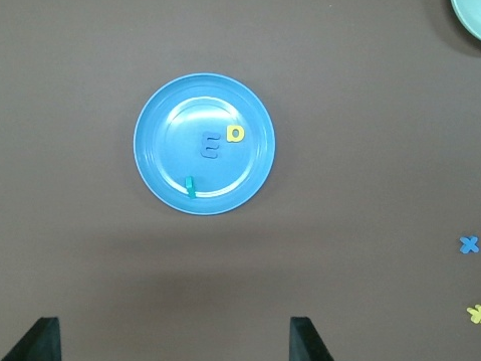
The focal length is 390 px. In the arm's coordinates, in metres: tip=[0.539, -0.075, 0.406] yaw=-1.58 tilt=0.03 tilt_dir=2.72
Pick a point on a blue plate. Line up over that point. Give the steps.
Blue plate: pixel (203, 138)
Going straight down, the gripper lands at: (198, 188)
Error right in the image ≈ 0.009 m
Error up in the image ≈ 0.072 m
Image right, in the arm's axes = (cos(yaw), sin(yaw)) = (cos(-1.58), sin(-1.58)) = (-0.009, -1.000)
Image up, in the arm's axes = (-sin(yaw), cos(yaw)) = (1.000, -0.009)
Move = error right · image right + error up · image up = 0.009 · (-0.009, -1.000) + 0.072 · (1.000, -0.009) = (0.072, -0.010) m
New position = tip + move = (0.539, -0.075) + (0.072, -0.010) = (0.611, -0.085) m
Length of the move = √(0.072² + (-0.010)²) = 0.073 m
Lined up before the move (within 0.02 m)? 0.073 ≥ 0.02, so no
